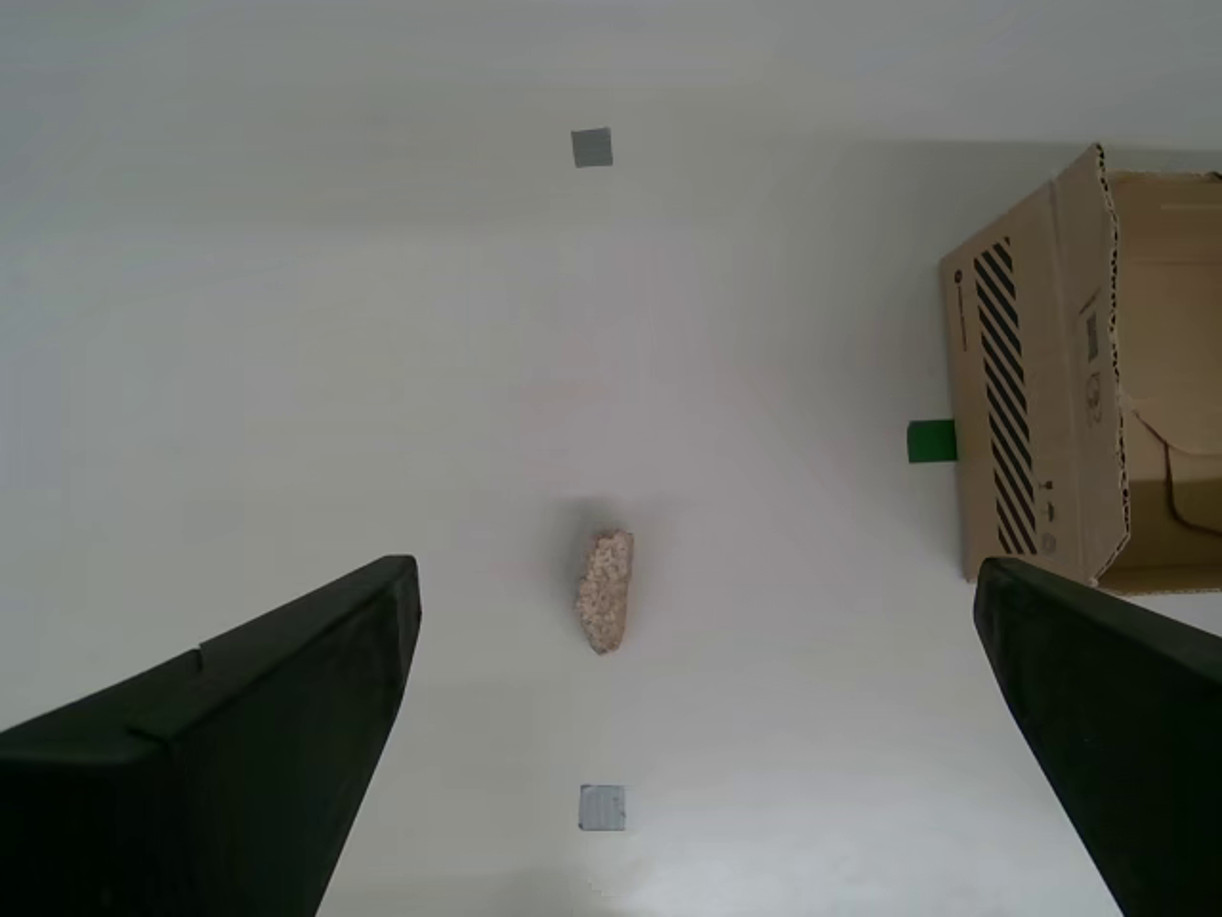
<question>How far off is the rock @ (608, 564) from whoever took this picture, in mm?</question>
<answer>392 mm.</answer>
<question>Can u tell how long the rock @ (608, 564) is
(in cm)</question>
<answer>6.5 cm.</answer>
